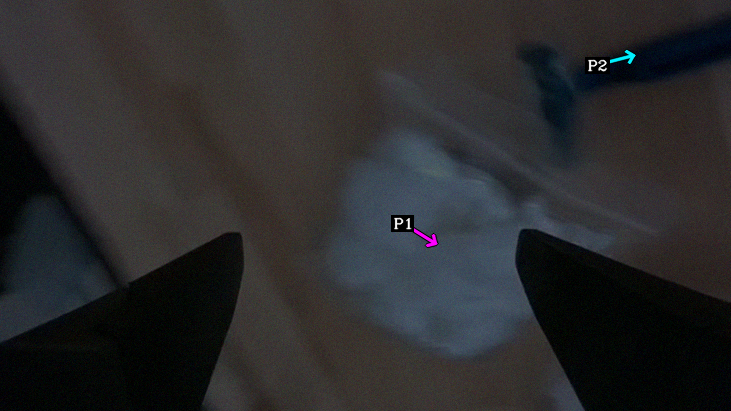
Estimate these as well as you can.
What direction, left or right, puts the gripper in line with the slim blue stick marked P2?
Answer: My answer: right.
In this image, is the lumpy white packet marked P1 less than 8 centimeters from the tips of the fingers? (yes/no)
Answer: yes
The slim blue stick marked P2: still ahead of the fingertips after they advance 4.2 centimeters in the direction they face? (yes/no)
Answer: no
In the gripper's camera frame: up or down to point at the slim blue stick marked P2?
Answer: Camera frame says up.
